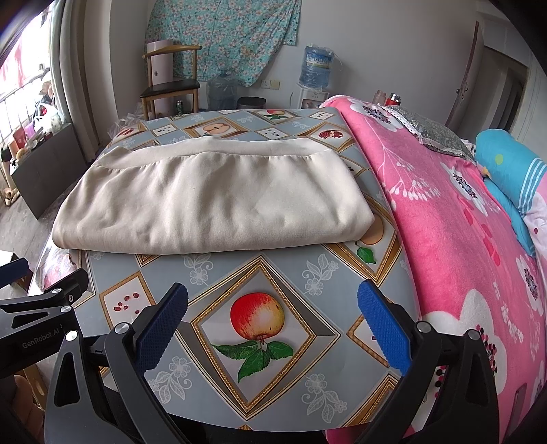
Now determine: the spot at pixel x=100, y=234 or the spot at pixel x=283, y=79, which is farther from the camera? spot at pixel x=283, y=79
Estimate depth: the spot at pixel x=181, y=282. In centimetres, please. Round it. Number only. 22
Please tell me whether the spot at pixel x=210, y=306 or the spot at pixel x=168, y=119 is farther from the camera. spot at pixel x=168, y=119
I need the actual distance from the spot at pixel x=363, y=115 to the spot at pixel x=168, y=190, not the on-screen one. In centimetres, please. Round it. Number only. 63
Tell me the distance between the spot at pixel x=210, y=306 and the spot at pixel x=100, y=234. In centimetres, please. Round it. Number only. 17
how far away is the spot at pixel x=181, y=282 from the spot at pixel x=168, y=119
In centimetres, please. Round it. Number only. 54
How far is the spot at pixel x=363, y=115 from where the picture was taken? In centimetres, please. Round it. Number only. 57
